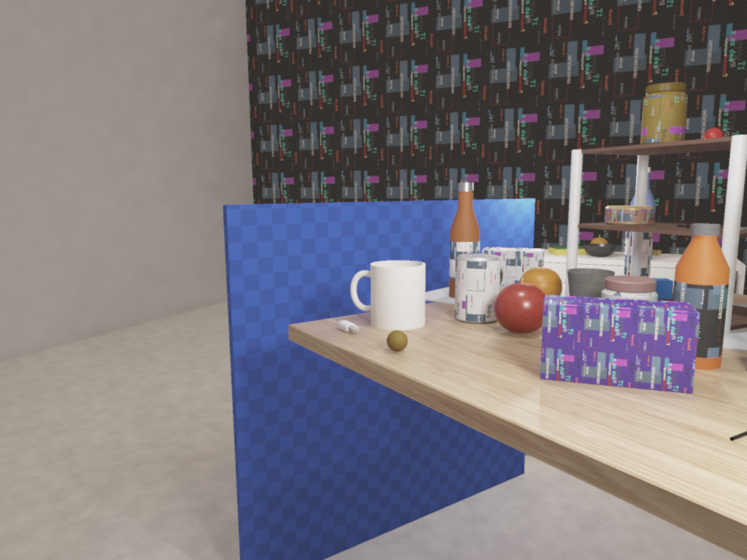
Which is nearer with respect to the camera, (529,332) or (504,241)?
(529,332)

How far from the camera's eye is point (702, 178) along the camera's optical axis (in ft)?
10.754

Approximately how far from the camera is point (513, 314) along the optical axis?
82.9 cm

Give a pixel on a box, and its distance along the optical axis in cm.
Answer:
[619,343], 61.8 cm

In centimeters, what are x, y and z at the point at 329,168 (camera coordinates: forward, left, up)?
(434.3, 34.3, 87.1)

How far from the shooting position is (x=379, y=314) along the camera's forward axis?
35.18 inches

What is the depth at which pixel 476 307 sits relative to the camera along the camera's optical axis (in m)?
0.915

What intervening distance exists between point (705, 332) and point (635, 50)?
3.233m

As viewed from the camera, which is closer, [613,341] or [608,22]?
[613,341]

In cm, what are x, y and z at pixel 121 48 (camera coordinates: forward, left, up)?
(344.9, 155.8, 143.1)

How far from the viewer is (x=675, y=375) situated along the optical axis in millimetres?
605

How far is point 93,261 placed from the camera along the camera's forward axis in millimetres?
3368

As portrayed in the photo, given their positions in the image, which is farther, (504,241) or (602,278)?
(504,241)

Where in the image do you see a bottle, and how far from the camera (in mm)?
(705,291), 670 mm

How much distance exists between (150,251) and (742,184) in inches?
140.93

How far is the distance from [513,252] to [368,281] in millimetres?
335

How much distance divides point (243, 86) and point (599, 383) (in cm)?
441.1

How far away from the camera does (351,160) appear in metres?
4.250

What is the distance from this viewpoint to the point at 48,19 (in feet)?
9.924
